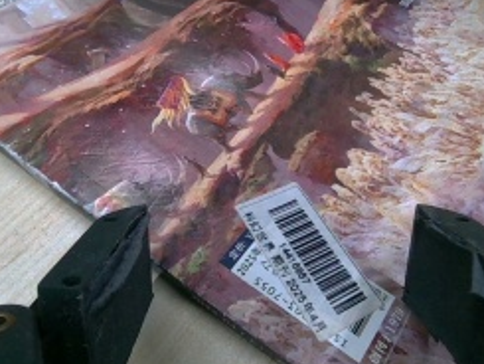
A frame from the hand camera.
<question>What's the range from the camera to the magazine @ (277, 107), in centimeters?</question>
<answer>13.5</answer>
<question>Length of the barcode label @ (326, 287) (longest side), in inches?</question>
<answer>1.6</answer>
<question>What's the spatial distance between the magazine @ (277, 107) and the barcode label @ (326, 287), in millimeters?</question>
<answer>59</answer>
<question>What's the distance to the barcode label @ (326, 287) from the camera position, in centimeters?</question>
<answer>11.0</answer>
